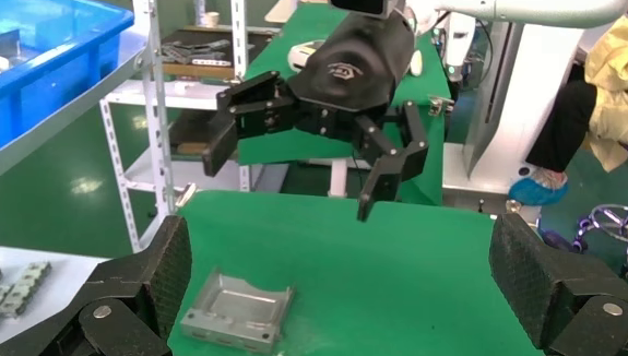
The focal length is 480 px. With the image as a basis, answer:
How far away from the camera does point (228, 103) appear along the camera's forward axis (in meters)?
0.326

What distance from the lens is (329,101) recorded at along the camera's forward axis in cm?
31.7

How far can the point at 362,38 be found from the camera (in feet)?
1.150

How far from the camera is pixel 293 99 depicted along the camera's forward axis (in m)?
0.327

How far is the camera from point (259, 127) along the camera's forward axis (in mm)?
332

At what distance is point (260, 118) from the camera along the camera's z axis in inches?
12.89
